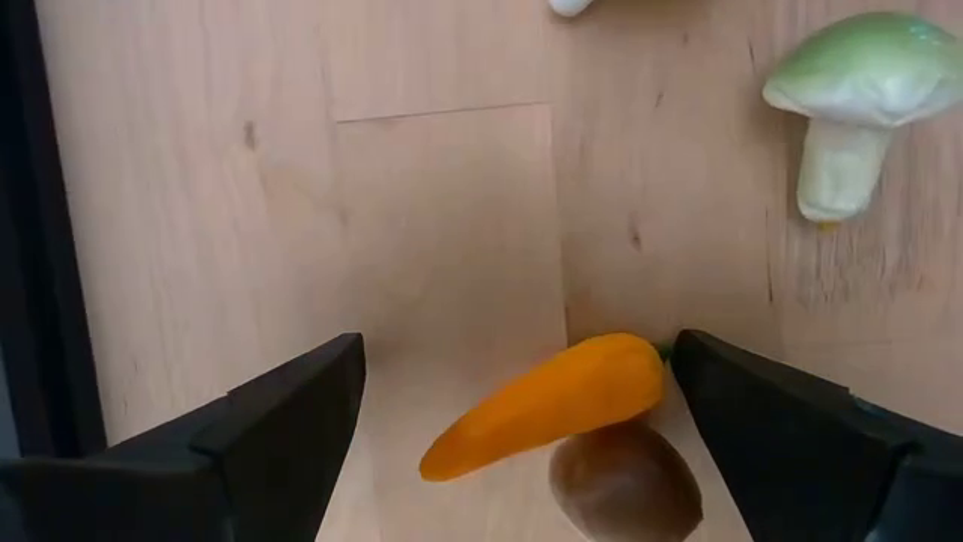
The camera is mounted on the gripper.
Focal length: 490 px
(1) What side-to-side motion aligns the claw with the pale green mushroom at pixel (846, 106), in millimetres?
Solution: Right: 51 millimetres.
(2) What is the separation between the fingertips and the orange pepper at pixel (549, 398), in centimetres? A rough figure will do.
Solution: Roughly 2 centimetres.
